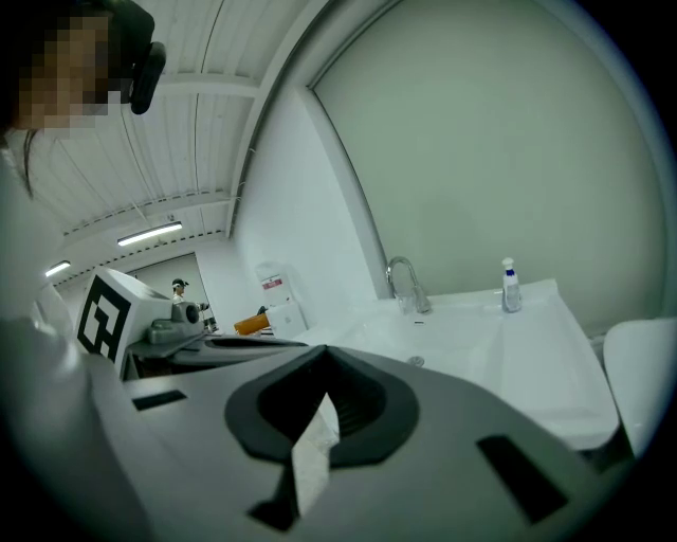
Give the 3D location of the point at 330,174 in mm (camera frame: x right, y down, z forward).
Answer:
(-28, -572, 858)

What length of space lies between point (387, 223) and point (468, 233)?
420mm

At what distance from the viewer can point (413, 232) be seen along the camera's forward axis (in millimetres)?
774

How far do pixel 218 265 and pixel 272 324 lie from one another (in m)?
3.02

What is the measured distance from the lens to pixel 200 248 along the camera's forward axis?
3.20 m

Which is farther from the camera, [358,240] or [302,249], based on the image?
[302,249]

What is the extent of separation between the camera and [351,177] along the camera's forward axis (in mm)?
903

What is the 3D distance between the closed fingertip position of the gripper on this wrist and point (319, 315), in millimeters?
1327

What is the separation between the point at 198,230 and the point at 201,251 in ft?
1.71

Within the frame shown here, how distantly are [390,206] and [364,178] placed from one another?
0.25m

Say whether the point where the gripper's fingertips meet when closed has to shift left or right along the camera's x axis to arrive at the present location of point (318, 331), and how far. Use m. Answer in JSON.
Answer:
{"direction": "left", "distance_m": 0.077}

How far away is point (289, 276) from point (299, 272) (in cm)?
25.2

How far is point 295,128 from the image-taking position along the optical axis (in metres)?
0.95

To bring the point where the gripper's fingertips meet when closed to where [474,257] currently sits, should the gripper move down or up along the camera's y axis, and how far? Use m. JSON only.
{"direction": "up", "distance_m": 0.114}

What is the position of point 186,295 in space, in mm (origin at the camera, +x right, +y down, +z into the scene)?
(-3465, 575, 2915)

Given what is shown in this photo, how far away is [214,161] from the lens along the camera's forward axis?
5.094ft

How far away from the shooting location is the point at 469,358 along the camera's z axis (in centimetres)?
39.4

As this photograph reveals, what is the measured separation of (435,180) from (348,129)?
25.97 inches

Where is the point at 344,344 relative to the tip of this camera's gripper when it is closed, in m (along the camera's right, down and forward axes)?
(0.048, 0.277, 0.575)

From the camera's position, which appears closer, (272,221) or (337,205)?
(337,205)

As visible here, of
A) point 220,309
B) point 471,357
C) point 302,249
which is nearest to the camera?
point 471,357

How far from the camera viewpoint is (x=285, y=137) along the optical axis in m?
1.06

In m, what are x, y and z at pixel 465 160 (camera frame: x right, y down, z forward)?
(0.562, -0.477, 0.490)

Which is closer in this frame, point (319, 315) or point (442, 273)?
point (442, 273)

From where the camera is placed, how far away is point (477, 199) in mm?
513

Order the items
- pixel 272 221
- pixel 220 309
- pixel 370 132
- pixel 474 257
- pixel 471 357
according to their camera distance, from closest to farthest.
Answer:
pixel 471 357 → pixel 474 257 → pixel 370 132 → pixel 272 221 → pixel 220 309

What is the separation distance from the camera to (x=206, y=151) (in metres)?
1.35
